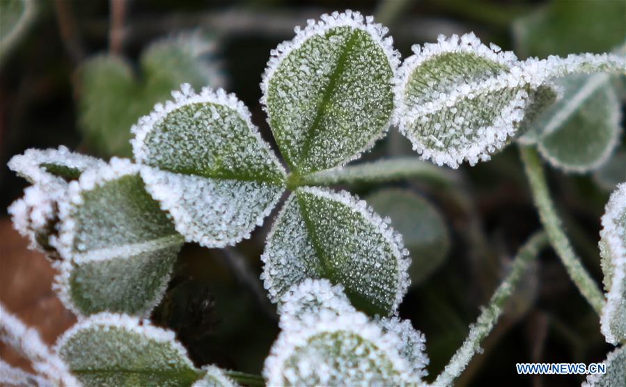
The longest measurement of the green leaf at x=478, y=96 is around 1.8cm.
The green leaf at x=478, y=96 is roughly 1.0cm across.
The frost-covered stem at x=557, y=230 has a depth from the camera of 9.1cm.
